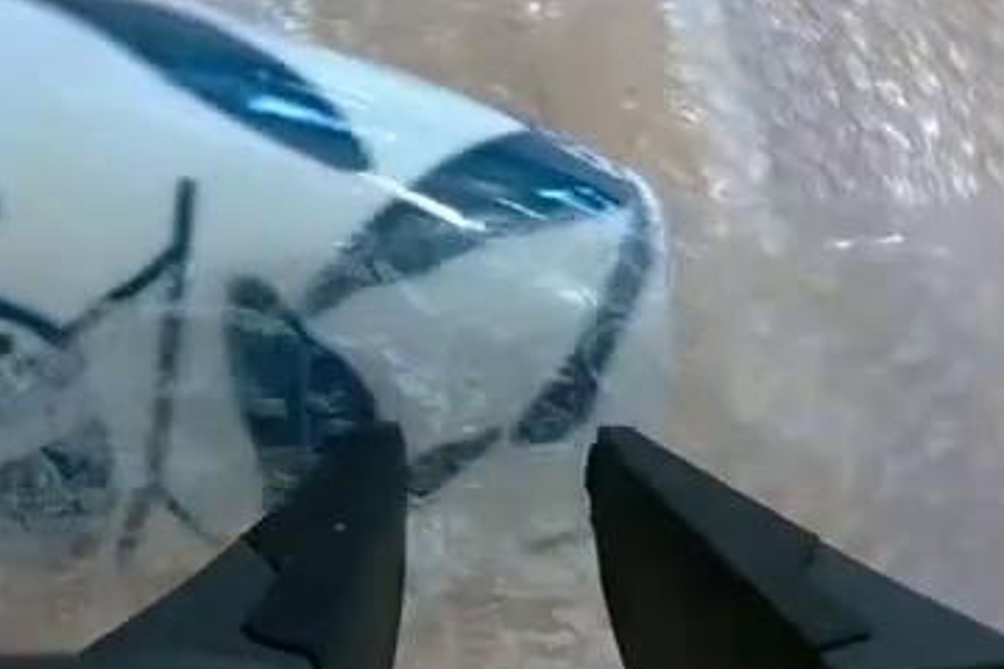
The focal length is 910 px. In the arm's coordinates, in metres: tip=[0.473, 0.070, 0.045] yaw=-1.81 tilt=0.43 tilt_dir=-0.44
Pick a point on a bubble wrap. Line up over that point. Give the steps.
Bubble wrap: at (946, 59)
Spot straight below the gripper: (455, 438)
Error right in the image ≈ 0.110 m
Error up in the image ≈ 0.082 m
Image right, in the arm's axes = (cos(yaw), sin(yaw)) = (cos(-1.81), sin(-1.81)) = (-0.237, -0.972)
Image up, in the arm's axes = (-sin(yaw), cos(yaw)) = (0.972, -0.237)
Move = error right × image right + error up × image up = 0.110 × (-0.237, -0.972) + 0.082 × (0.972, -0.237) = (0.054, -0.126) m
Target = tip + move = (0.473, 0.070) + (0.054, -0.126) = (0.527, -0.056) m
Length of the move = √(0.054² + (-0.126)²) = 0.137 m
Lined up to begin with (within 0.02 m)? 0.137 ≥ 0.02, so no
